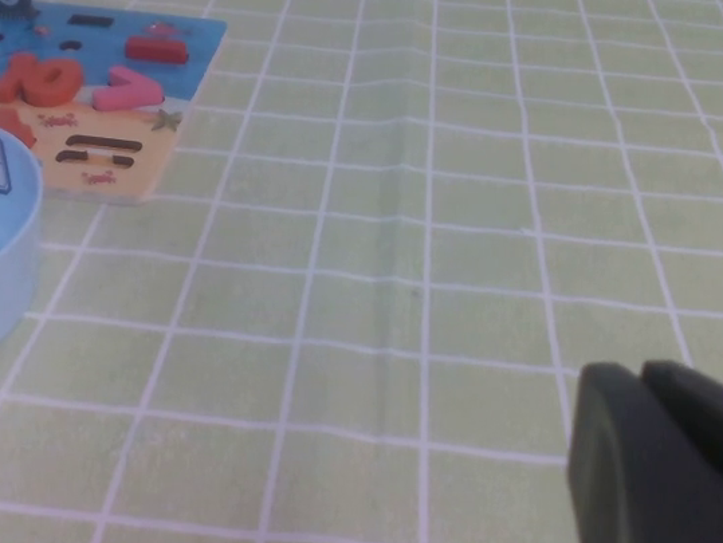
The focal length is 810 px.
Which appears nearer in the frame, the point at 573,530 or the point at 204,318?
the point at 573,530

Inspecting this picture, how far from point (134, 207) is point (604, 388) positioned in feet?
0.900

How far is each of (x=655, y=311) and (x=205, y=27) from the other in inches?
11.45

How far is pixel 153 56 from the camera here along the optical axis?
42.4 centimetres

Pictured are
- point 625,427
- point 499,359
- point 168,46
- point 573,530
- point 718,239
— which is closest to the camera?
point 625,427

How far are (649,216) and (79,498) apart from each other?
0.260m

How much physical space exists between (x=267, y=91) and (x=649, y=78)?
210mm

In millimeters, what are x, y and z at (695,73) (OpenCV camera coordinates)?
(185, -111, 462)

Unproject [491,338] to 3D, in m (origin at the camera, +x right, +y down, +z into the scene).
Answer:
(0.048, 0.025, 0.301)

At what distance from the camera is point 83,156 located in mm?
361

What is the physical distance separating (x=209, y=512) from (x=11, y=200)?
14.8 centimetres

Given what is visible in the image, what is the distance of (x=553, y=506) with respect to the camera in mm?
250

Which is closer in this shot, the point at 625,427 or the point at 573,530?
the point at 625,427

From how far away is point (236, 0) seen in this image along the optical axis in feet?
1.652

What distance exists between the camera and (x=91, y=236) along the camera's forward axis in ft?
1.083

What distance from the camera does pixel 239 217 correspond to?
34.5cm

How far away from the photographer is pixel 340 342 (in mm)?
294

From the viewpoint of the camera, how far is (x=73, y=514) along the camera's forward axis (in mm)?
237

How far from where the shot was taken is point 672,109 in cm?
43.2

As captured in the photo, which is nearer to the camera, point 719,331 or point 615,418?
point 615,418

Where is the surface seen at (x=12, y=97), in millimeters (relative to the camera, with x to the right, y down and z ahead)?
(-168, -84, 386)

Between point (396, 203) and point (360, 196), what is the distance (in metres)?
0.016

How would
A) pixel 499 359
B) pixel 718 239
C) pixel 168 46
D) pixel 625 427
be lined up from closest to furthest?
pixel 625 427 → pixel 499 359 → pixel 718 239 → pixel 168 46
